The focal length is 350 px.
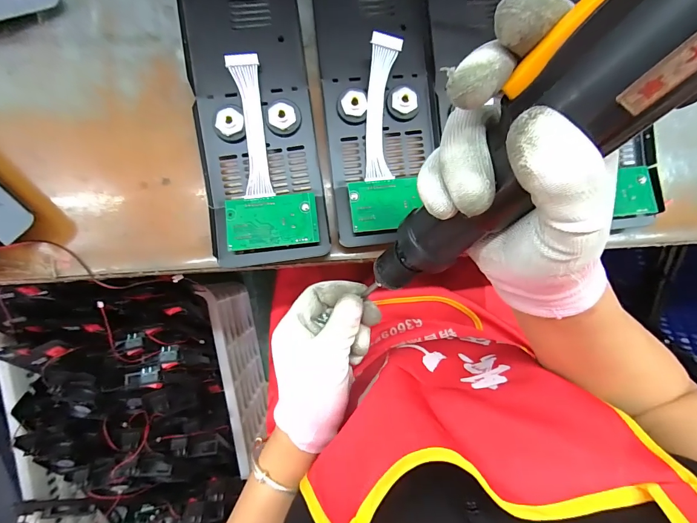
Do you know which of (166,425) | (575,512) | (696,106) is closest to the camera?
(575,512)

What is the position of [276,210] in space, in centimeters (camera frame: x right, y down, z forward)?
(-6.1, -4.2, 29.6)

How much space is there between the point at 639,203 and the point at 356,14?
30.7 centimetres

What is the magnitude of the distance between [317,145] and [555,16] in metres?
0.22

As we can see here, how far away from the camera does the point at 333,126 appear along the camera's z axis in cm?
31.0

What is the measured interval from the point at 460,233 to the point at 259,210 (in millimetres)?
178

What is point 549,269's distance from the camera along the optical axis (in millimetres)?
160

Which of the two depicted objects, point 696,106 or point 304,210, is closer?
point 304,210

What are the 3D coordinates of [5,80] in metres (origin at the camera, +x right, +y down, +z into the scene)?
(-0.288, -0.152, 0.302)

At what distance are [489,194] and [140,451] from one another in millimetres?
757

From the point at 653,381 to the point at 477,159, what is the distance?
0.23m

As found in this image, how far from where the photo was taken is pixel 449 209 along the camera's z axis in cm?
15.9

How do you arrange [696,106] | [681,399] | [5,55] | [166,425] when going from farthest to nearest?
[166,425], [696,106], [5,55], [681,399]

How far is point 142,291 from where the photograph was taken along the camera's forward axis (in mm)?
595

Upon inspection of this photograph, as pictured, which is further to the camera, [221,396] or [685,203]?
[221,396]

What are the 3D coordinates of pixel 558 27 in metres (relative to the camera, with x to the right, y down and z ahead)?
(0.071, -0.079, 0.119)

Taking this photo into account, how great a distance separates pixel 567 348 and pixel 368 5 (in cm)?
33.2

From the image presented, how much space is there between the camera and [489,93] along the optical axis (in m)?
0.12

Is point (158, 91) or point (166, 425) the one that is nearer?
point (158, 91)

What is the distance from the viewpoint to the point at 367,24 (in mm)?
325

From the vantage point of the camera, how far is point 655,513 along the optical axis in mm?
156

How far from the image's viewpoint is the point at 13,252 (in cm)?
30.3

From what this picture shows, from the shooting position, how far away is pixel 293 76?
1.014ft
